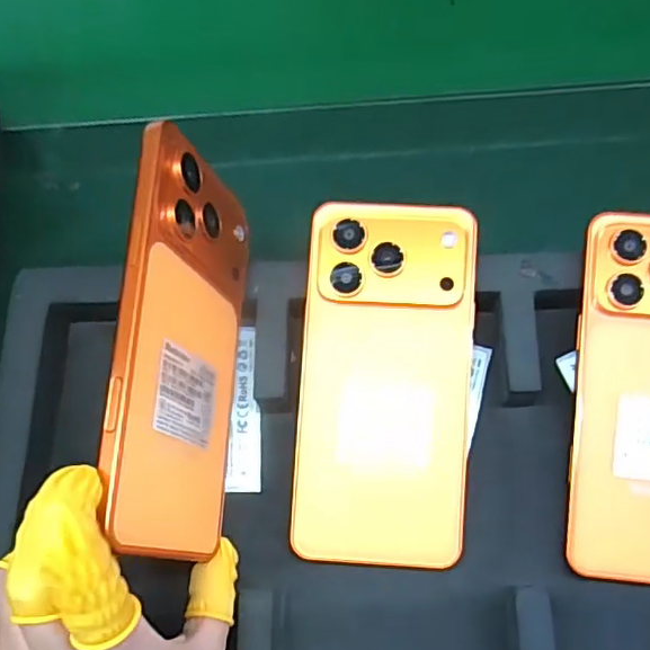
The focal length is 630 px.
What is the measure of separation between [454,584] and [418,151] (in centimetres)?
23.3

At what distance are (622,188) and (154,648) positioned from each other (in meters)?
0.317

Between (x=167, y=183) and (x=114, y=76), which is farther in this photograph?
(x=114, y=76)

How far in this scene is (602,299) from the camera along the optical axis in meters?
0.282

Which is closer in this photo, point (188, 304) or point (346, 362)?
point (188, 304)

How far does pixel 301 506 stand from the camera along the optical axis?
275 millimetres

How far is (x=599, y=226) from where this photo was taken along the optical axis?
0.289 metres

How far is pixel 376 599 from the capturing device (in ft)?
0.891

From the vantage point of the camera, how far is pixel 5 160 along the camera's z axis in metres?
0.383

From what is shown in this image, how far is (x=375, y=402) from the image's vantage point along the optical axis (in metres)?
0.285

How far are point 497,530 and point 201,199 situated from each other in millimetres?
192

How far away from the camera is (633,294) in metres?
0.279

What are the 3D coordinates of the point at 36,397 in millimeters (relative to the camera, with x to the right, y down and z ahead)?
(-133, 35, 300)

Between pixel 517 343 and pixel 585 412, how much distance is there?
4.3cm

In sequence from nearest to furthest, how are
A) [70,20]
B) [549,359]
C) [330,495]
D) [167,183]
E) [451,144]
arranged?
1. [167,183]
2. [330,495]
3. [549,359]
4. [451,144]
5. [70,20]

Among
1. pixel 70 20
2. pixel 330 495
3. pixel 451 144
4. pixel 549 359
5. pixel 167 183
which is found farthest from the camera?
pixel 70 20

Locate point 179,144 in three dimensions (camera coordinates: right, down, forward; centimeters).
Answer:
(-5.5, -6.7, 26.0)

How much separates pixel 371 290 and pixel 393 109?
0.132 metres

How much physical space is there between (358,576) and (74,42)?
0.501 metres

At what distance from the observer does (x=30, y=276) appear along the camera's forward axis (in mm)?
326

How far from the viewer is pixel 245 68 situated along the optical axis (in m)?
0.646

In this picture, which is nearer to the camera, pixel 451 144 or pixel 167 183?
pixel 167 183

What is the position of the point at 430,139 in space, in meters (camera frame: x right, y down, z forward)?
(0.061, -0.102, 0.371)
